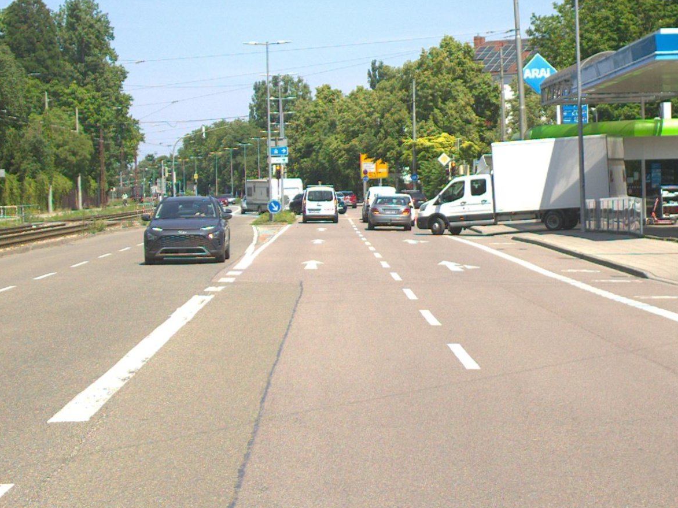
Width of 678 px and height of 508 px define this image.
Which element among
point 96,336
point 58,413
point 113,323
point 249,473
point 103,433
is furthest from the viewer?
point 113,323

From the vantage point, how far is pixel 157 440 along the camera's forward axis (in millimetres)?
12060

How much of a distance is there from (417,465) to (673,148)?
68.8 meters

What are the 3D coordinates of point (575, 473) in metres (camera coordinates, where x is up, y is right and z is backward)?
(-1.16, 1.26, -10.57)

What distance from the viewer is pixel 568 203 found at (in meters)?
72.1

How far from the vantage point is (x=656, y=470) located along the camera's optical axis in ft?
35.3

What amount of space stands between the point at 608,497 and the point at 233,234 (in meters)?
33.9

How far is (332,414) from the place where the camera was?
13.3 m

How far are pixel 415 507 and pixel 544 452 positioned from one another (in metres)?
2.10

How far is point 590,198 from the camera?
7183cm

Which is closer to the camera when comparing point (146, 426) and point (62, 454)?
point (62, 454)

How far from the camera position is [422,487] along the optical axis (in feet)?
33.1

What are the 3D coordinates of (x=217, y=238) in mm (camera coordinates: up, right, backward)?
(338, -2648, -43177)

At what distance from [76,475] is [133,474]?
0.31m

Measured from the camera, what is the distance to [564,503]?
31.7 ft

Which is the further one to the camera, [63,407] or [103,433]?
[63,407]

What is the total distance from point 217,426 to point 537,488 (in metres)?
3.10

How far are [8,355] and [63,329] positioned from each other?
11.4ft

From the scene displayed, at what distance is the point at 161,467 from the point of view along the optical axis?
425 inches

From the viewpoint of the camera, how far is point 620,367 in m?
17.3

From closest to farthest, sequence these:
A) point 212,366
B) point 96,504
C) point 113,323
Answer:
point 96,504
point 212,366
point 113,323

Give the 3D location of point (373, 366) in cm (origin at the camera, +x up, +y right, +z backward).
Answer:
(-96, 30, -1712)

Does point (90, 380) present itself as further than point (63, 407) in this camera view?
Yes
